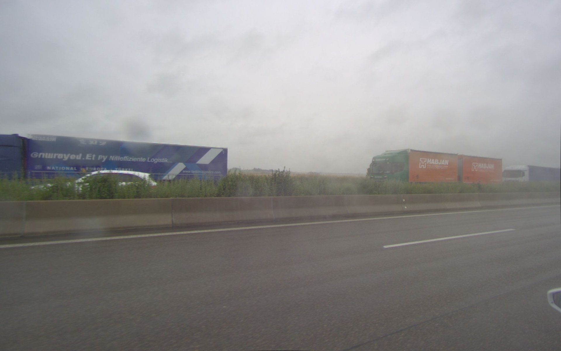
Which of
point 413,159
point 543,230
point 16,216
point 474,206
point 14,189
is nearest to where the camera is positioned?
point 16,216

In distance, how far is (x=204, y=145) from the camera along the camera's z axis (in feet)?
81.1

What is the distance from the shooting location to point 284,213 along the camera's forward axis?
1083 cm

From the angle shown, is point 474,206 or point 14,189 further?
point 474,206

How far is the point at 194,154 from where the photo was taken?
2428cm

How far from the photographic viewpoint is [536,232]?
26.6 ft

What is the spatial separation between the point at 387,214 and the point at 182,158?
695 inches

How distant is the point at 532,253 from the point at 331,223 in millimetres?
5055

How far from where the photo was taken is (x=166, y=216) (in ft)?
28.9

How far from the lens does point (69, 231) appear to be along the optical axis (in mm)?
7611

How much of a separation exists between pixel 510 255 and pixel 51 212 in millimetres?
10786

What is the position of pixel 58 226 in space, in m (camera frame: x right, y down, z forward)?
(-5.84, 1.22, 7.51)

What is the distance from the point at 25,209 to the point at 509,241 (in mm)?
12087

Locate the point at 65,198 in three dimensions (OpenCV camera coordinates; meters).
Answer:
(-5.91, 0.55, 7.83)

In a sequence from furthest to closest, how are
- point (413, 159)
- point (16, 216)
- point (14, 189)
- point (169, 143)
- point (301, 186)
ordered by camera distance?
point (413, 159) → point (169, 143) → point (301, 186) → point (14, 189) → point (16, 216)

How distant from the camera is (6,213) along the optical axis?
23.3 ft

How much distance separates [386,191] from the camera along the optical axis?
14126 millimetres

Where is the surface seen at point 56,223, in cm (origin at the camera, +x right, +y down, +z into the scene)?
(-593, 114, 753)

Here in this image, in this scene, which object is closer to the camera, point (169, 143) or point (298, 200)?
point (298, 200)

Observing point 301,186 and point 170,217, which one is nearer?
point 170,217

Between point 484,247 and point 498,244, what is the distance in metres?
0.59

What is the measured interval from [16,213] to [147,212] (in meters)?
2.97

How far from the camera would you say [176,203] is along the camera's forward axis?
9.06 metres
